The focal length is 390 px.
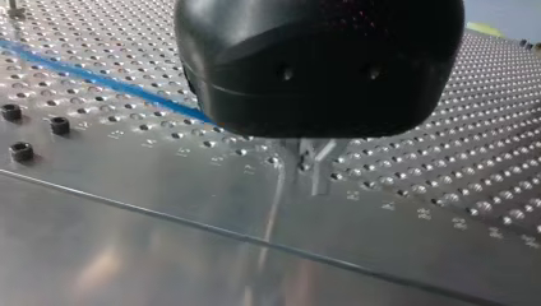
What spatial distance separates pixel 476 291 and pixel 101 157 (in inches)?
7.62

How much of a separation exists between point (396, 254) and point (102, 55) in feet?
0.89

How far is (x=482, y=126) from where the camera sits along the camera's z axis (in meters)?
0.34

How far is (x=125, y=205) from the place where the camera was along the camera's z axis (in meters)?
0.18

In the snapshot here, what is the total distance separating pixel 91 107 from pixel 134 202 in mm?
96

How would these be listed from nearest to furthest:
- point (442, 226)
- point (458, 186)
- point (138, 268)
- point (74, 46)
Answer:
point (138, 268)
point (442, 226)
point (458, 186)
point (74, 46)

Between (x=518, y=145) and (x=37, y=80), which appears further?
(x=518, y=145)

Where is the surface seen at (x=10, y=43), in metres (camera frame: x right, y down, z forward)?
(-0.204, -0.091, 0.301)

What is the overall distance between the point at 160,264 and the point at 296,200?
0.08 meters

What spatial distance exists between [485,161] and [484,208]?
69 millimetres

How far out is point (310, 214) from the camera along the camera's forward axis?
197 millimetres

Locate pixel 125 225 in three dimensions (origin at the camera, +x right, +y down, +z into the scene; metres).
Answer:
(-0.064, 0.027, 0.168)

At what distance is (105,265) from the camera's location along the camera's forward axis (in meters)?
0.15

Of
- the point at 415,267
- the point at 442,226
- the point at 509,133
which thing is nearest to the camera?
the point at 415,267

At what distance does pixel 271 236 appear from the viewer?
17.9 cm

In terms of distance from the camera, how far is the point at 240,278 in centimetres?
15.5

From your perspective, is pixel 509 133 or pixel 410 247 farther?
pixel 509 133

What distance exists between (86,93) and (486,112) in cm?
35.1

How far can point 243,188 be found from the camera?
0.673ft

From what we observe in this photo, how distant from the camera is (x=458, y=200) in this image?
0.770ft

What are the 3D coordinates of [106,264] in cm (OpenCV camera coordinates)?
(-6.4, 3.9, 14.9)

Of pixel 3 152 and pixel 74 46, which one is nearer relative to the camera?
pixel 3 152

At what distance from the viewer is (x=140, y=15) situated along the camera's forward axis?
1.397 ft
